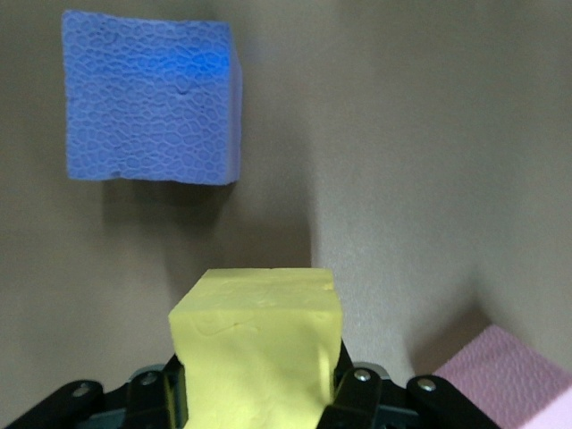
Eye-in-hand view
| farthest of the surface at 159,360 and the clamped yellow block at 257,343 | surface at 159,360 |
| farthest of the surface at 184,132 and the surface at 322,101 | surface at 322,101 |
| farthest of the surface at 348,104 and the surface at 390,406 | surface at 348,104 |
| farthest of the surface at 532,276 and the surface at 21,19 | surface at 532,276 |
